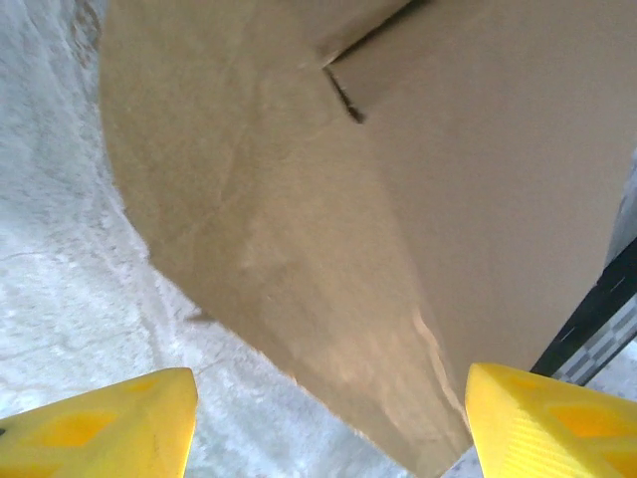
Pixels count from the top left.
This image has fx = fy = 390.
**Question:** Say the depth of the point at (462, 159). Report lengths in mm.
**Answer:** about 111 millimeters

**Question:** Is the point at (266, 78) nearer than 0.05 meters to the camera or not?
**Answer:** no

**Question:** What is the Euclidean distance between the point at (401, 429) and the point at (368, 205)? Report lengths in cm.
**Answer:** about 13.4 centimeters

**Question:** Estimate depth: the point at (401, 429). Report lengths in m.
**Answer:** about 0.182 meters

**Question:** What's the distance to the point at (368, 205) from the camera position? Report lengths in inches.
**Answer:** about 3.7 inches

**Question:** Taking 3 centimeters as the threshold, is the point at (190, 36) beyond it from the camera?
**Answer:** yes

